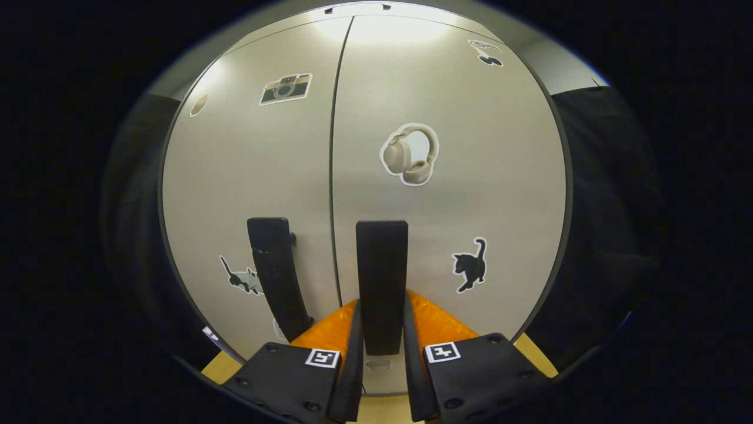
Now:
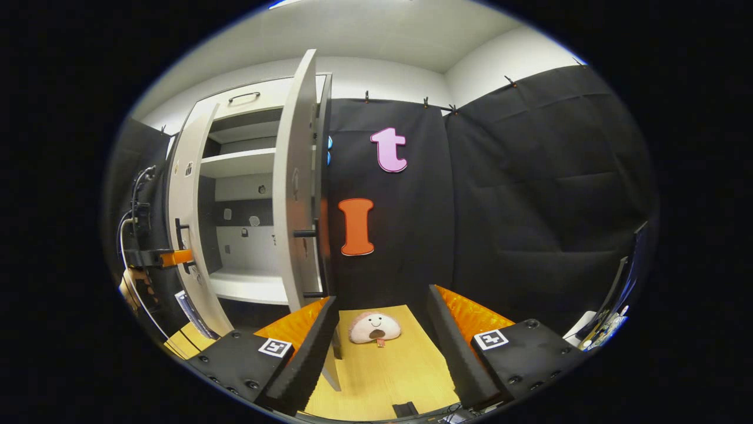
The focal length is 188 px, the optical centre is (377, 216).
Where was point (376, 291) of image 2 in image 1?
hidden
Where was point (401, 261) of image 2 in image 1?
hidden
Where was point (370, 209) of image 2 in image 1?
hidden
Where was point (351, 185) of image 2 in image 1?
hidden
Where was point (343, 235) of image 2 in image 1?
hidden
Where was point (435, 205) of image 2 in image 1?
hidden
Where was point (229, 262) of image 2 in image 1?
hidden
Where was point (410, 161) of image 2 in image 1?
hidden
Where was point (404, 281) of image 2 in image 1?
hidden
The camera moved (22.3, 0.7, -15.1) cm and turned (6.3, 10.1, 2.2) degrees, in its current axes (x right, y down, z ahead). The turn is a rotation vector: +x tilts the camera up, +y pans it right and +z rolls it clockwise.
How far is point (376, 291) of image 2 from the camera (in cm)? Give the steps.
Match in image 1: hidden, so can't triangulate
Depth ≈ 92.4 cm
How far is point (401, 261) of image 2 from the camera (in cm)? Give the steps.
Match in image 1: hidden, so can't triangulate
Depth ≈ 94.8 cm
